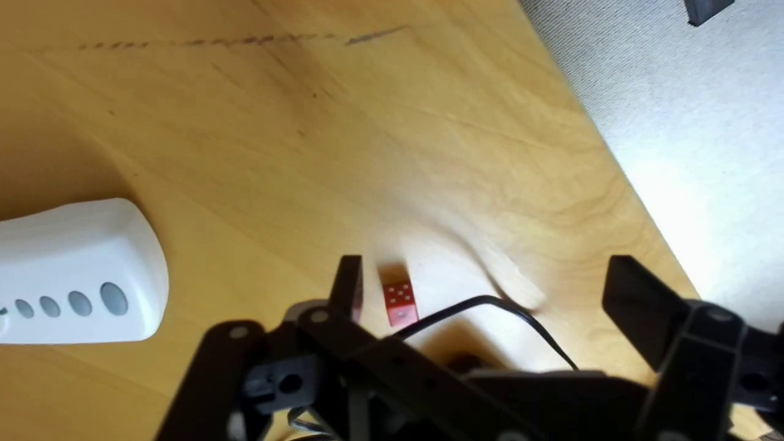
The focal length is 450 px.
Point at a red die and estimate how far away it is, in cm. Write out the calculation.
Location: (399, 291)
Edges: (395, 282), (404, 325)
Span in the image = √((404 - 395)² + (325 - 282)²) = 44 px
True span ≈ 2.2 cm
Distance = focal length × true span / span in the image = 450 × 2.2 / 44 = 22.5 cm
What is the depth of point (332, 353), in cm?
10.0
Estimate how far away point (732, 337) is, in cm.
10.5
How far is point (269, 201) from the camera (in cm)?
19.0
